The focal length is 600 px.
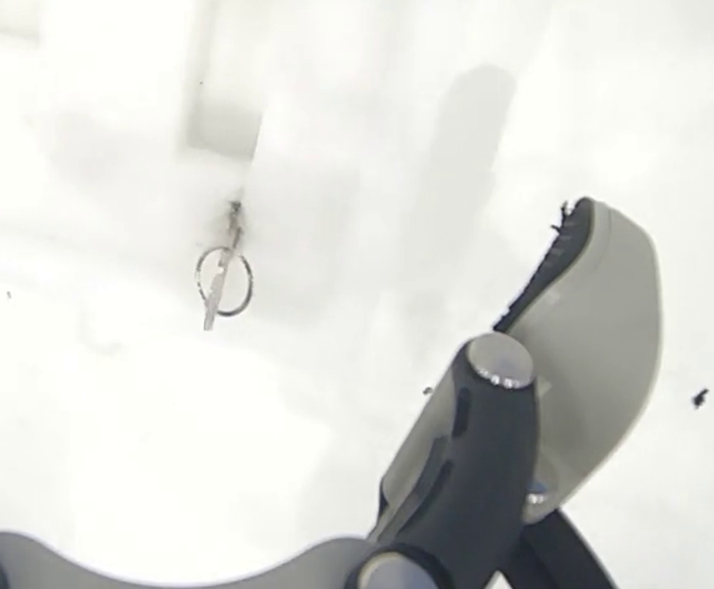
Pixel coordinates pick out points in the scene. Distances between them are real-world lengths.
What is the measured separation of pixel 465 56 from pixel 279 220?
7.8 cm

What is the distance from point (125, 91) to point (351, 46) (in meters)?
0.067

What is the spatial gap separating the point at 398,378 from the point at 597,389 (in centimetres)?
15.5

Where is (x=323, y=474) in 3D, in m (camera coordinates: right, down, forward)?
(-0.017, 0.075, 0.266)

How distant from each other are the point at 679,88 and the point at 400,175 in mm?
91

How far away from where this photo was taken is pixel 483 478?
7.9 cm

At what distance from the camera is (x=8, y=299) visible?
232 mm

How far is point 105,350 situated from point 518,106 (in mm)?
182

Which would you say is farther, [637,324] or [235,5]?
[235,5]

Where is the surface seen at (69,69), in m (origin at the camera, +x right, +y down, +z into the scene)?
(-0.085, -0.066, 0.158)

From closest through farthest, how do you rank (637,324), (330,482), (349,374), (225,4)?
(637,324) → (225,4) → (349,374) → (330,482)

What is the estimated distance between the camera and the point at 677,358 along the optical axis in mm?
236

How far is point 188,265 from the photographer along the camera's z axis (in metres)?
0.183

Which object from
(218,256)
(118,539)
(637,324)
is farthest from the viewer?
(118,539)

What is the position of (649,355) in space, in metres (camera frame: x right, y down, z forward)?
(0.038, 0.008, 0.094)

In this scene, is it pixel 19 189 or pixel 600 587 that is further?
pixel 19 189

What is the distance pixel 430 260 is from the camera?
220 millimetres

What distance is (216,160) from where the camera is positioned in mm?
171

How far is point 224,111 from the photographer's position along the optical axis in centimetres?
16.5

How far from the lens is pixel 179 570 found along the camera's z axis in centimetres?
29.8

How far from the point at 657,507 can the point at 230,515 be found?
169 mm

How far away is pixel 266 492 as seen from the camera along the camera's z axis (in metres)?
0.272

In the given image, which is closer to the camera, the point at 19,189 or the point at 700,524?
the point at 19,189
